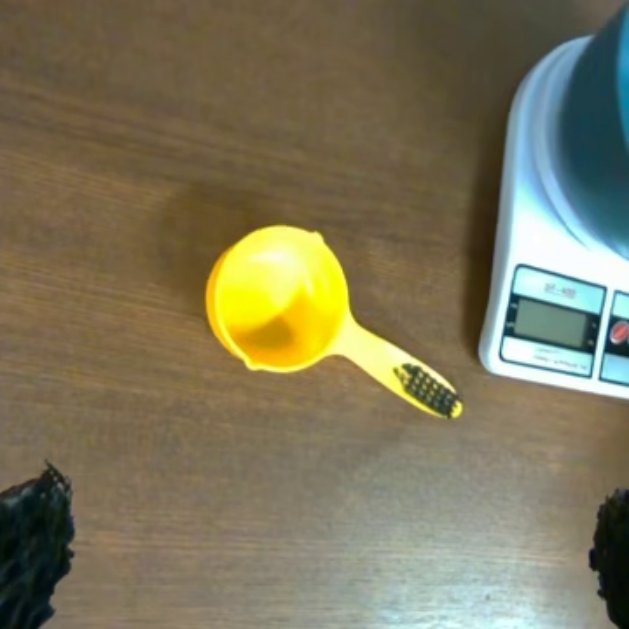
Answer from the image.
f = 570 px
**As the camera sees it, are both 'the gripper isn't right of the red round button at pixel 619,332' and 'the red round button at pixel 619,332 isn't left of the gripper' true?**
yes

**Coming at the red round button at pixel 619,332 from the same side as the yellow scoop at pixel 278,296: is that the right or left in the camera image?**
left

